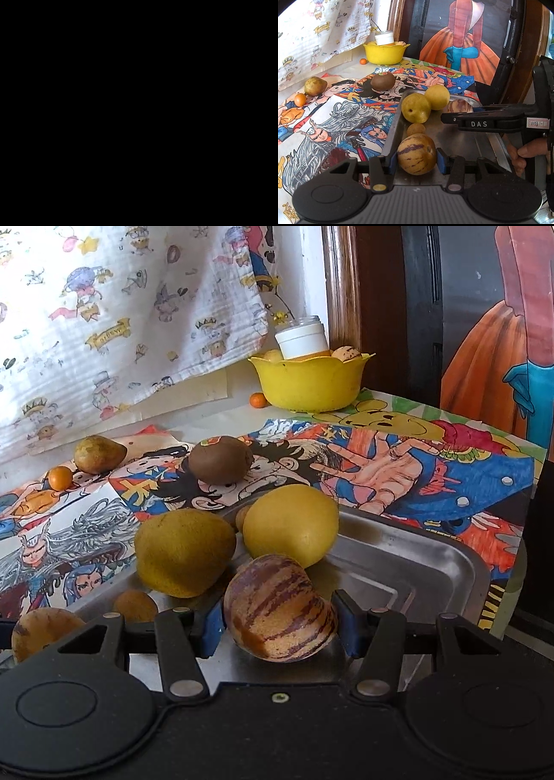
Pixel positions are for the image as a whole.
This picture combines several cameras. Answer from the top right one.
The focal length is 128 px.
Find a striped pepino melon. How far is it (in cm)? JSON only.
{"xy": [417, 154], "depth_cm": 12.5}
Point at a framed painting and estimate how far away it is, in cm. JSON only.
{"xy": [462, 40], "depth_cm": 73.0}
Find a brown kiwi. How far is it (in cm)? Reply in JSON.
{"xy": [382, 81], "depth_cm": 30.2}
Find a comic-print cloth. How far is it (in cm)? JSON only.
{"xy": [335, 117], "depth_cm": 21.0}
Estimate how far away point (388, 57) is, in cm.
49.0
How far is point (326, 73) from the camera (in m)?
0.357
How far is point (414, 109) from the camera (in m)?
0.208
